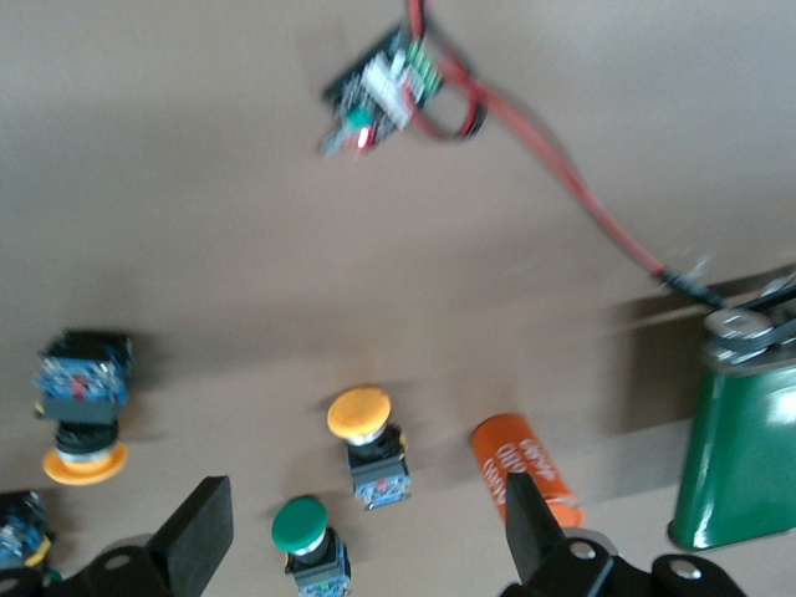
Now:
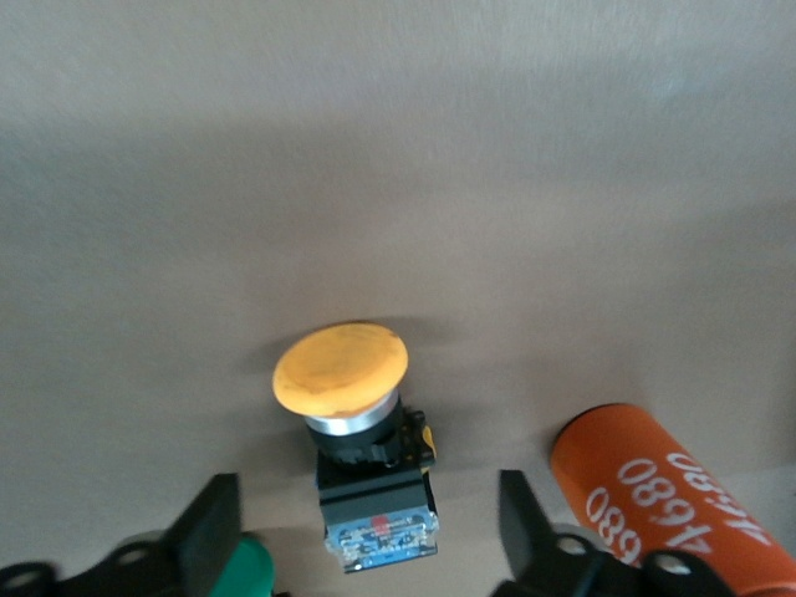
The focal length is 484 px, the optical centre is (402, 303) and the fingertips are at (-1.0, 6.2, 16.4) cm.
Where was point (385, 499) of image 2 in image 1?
[383, 472]
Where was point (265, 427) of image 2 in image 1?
[320, 439]
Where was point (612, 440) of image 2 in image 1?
[498, 434]
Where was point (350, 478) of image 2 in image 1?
[365, 462]
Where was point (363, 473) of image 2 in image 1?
[372, 460]
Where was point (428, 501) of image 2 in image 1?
[405, 471]
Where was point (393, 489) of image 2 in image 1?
[387, 466]
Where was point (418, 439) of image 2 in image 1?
[398, 441]
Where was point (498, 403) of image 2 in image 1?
[439, 418]
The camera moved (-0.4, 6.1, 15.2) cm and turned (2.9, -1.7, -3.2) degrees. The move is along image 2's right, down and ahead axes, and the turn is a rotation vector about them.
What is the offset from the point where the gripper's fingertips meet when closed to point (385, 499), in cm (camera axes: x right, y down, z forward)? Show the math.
In image 1: (383, 472)
Lens distortion: small
With the camera's turn undone = (383, 472) rotated by (-2.9, 1.7, 3.2) degrees = (387, 499)
Shift in x = 387 - 385 = 2 px, too small to triangulate
Depth ~ 14.7 cm
Right of the camera = (x - centre x) * depth / focal length = (385 - 402) * 14.7 / 484 = -0.5 cm
Down from the camera = (y - centre y) * depth / focal length = (499 - 303) * 14.7 / 484 = 6.0 cm
Offset = (right, down, depth) - fingertips = (-0.5, 6.0, 14.7) - (-1.0, 6.2, 16.4) = (0.5, -0.2, -1.7) cm
Is that point where the fingertips would close? yes
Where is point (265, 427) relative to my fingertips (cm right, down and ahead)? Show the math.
In image 1: (320, 439)
Lens distortion: small
With the camera's turn undone = (320, 439) rotated by (-2.9, 1.7, 3.2) degrees = (325, 461)
Shift in x = 325 - 265 = 60 px
Pixels from centre = 325 - 402 = -77 px
Depth = (focal length * move right - pixels from centre * move ahead) / shift = (484 * (-0.4) - (-77) * 15.2) / 60 = (-193.6 - (-1170.4)) / 60 = 976.8 / 60 = 16.3 cm
Right of the camera = (x - centre x) * depth / focal length = (265 - 402) * 16.3 / 484 = -4.6 cm
Down from the camera = (y - centre y) * depth / focal length = (427 - 303) * 16.3 / 484 = 4.2 cm
Offset = (right, down, depth) - fingertips = (-4.6, 4.2, 16.3) - (-1.0, 6.2, 16.4) = (-3.6, -2.0, -0.1) cm
Is that point where the fingertips would close? no
